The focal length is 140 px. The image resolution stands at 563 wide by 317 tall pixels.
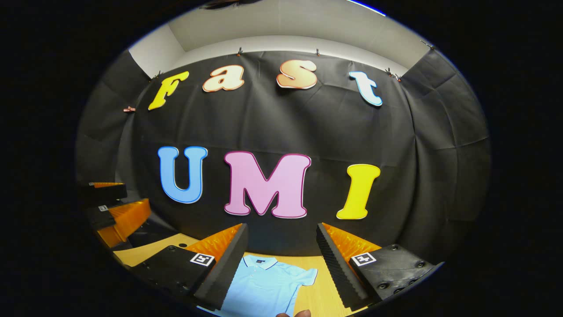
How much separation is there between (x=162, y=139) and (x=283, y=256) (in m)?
0.988

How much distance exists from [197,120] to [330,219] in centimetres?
82.8

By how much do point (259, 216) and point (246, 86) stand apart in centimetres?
69.6

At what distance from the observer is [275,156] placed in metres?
0.572

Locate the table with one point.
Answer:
(319, 295)

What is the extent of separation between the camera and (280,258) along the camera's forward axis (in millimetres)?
607

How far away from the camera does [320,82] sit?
0.589 metres

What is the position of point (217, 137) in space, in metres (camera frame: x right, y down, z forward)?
(-0.290, -0.126, 0.572)

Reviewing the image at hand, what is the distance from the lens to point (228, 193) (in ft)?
1.864

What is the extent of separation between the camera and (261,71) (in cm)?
61.0

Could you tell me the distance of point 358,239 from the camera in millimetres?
89

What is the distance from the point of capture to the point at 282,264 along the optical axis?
0.535m

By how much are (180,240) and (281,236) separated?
64.7 centimetres

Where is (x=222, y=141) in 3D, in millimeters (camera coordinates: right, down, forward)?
(-262, -102, 573)

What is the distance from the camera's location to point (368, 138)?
1.852 ft

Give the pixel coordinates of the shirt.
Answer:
(268, 286)
